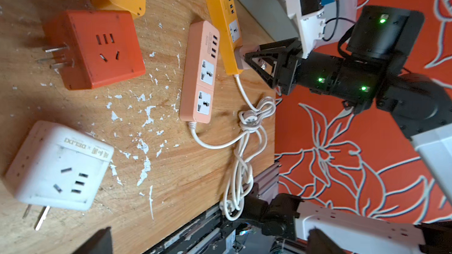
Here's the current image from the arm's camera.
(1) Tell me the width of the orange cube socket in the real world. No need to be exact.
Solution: 0.08 m.
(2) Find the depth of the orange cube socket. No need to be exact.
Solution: 0.17 m.
